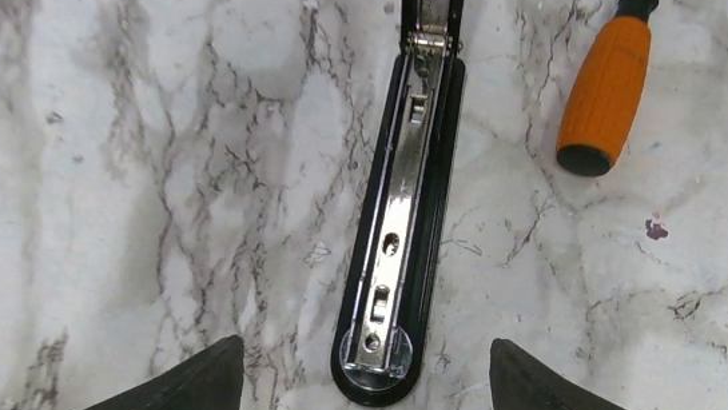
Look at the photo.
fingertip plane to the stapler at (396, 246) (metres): 0.058
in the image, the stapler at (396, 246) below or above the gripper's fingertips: above
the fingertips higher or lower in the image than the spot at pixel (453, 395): higher
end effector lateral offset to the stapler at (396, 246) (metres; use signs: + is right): 0.009
